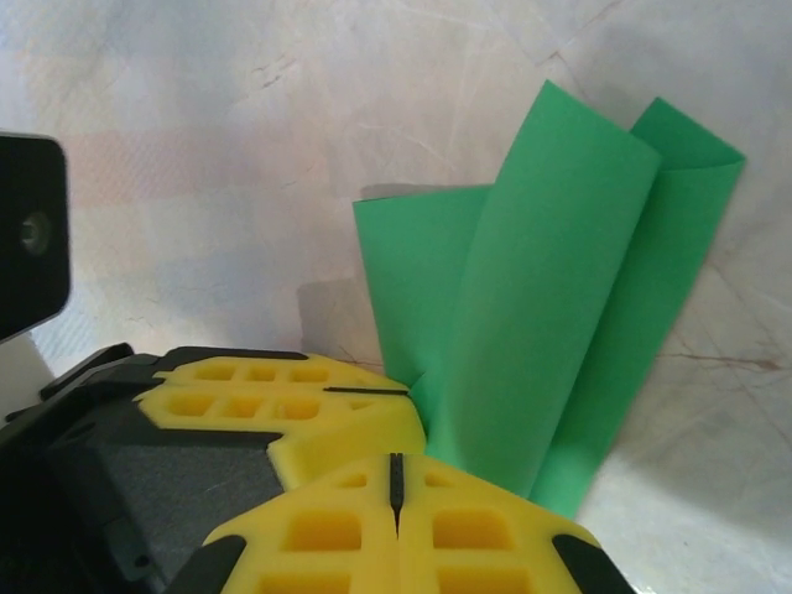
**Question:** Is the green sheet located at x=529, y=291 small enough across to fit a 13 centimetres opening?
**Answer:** Yes.

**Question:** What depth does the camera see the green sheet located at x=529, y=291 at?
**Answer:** 8.4 centimetres.

